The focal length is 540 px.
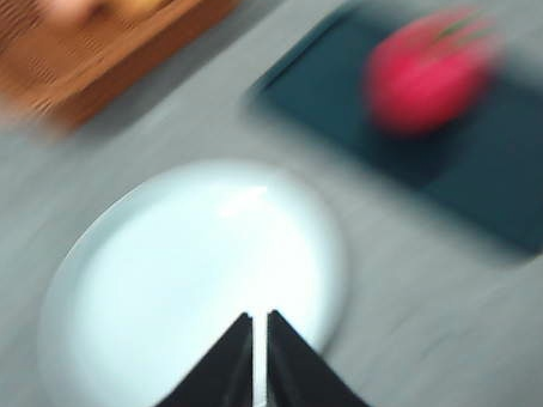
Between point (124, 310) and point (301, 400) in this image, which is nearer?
point (301, 400)

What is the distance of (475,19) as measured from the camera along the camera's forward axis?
51.7cm

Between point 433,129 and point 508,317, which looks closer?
point 508,317

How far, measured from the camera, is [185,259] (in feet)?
1.274

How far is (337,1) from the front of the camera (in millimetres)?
544

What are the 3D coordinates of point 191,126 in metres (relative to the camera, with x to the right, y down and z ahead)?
(-0.069, -0.067, 0.465)

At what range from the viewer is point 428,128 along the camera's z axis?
41.4 cm

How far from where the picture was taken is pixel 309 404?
0.082 meters

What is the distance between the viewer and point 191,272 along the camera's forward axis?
382mm

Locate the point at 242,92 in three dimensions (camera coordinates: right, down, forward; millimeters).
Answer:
(-26, -99, 482)

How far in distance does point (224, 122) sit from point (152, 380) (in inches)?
8.75

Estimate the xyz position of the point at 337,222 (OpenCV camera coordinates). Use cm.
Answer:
(4.9, 1.4, 40.0)

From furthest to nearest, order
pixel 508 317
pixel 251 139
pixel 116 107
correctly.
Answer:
pixel 116 107 → pixel 251 139 → pixel 508 317

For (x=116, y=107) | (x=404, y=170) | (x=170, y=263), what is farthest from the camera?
(x=116, y=107)

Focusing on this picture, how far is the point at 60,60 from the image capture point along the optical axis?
0.513m

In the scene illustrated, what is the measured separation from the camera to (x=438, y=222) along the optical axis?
393mm

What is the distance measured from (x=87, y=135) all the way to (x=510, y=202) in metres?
0.344

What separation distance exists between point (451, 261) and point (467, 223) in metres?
0.032

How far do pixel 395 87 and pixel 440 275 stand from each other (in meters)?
0.139

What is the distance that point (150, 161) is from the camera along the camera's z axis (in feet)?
1.464

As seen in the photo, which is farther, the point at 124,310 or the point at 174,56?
the point at 174,56

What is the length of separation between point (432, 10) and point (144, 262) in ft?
1.202

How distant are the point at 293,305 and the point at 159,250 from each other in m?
0.107
